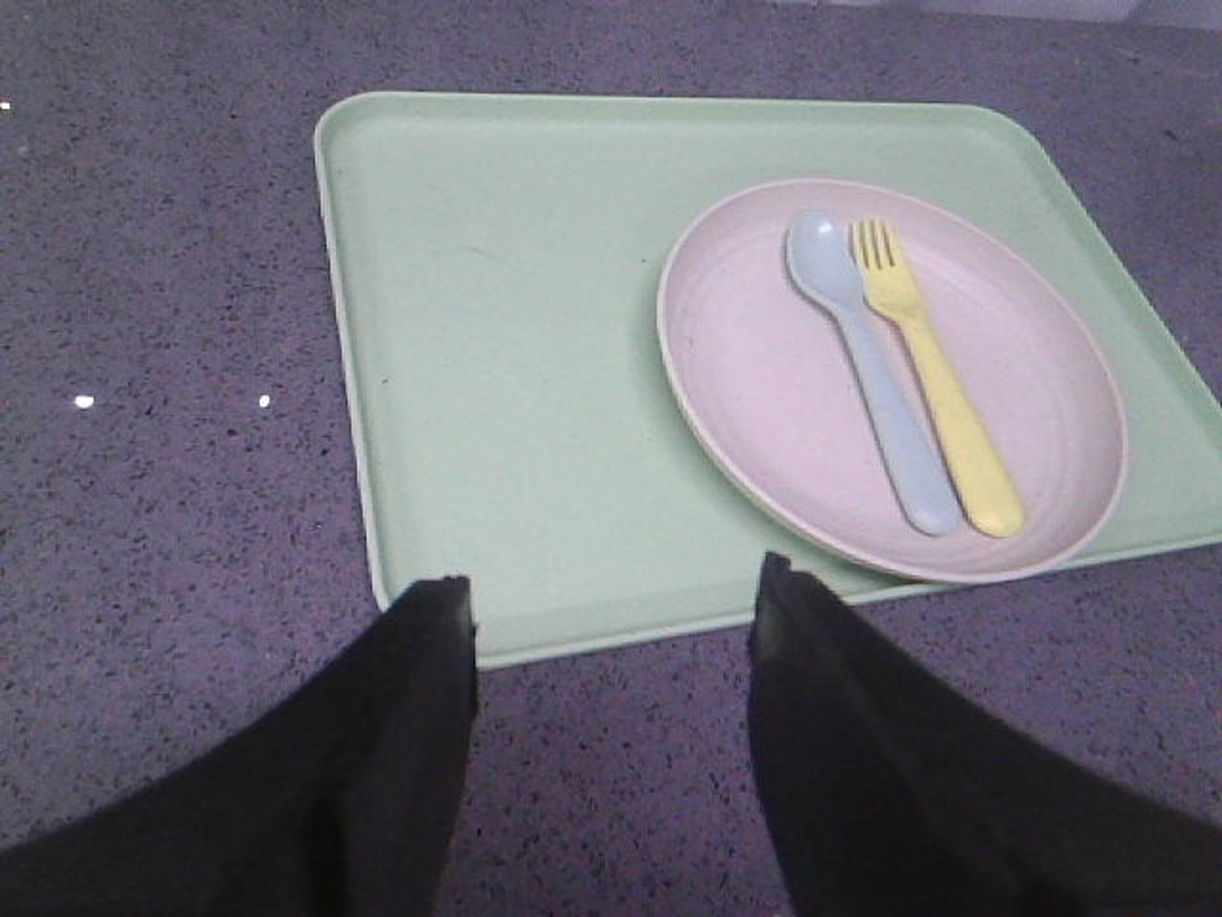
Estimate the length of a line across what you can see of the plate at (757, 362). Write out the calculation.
True size ≈ 19.5 cm
Edges: (678, 240), (1102, 523)
Size in the image = sqrt((1102 - 678)^2 + (523 - 240)^2) = 510 px
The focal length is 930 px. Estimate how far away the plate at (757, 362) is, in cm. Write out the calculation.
Distance from the camera = focal length * true size / size in the image = 930 * 19.5 / 510 = 35.6 cm
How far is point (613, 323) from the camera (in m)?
0.388
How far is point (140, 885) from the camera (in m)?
0.058
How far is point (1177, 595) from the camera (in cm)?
37.8
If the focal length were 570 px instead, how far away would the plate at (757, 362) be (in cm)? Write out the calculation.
Distance from the camera = focal length * true size / size in the image = 570 * 19.5 / 510 = 21.8 cm
